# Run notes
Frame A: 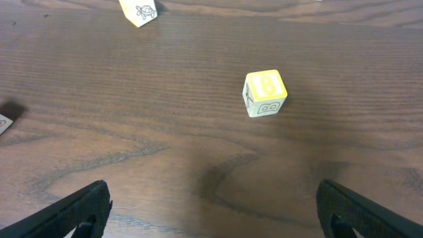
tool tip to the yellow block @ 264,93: 11.5 centimetres
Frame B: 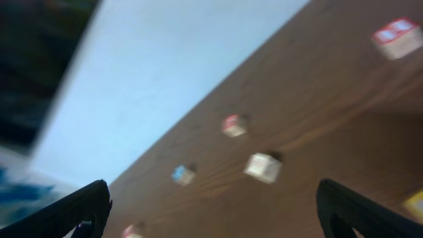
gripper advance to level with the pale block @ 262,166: 17.3 centimetres
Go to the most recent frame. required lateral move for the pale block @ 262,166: Right
